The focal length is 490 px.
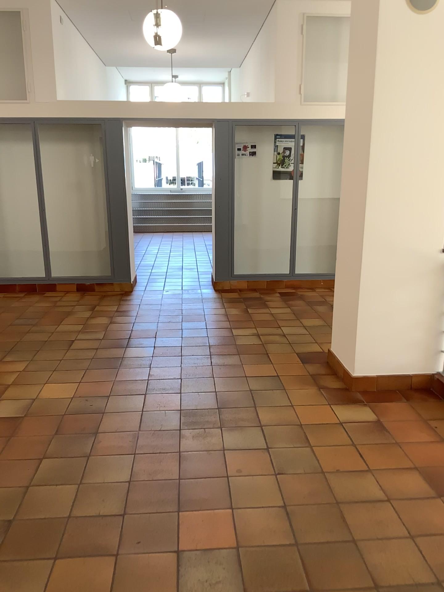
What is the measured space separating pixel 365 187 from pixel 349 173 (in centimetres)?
17

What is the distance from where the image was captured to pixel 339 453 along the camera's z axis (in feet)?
9.04

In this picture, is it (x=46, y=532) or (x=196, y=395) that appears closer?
(x=46, y=532)

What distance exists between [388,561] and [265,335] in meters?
2.75

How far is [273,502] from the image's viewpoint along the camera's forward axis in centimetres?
236

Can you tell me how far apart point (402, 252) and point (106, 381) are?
231 cm

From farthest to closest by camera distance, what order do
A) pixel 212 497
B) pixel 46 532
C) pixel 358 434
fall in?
pixel 358 434
pixel 212 497
pixel 46 532

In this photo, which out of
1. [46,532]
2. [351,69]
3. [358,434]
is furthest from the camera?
[351,69]

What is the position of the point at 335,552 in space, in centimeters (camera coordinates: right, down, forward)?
(48, 110, 205)

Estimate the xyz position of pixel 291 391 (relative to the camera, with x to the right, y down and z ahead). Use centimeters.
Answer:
(50, 73, 352)

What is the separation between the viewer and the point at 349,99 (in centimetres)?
337

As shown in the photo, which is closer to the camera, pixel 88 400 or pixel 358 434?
pixel 358 434

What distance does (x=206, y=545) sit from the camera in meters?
2.09

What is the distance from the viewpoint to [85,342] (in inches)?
174

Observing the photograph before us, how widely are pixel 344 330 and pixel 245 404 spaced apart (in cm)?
98

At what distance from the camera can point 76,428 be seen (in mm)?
3008

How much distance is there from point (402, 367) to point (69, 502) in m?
2.43

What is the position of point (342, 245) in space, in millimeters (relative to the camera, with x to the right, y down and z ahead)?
(880, -322, 3562)

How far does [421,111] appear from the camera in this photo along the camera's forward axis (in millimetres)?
3139

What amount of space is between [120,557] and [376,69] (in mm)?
3006

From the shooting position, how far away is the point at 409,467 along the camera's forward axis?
2.62m

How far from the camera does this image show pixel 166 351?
13.9ft

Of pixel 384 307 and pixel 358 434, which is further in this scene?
pixel 384 307
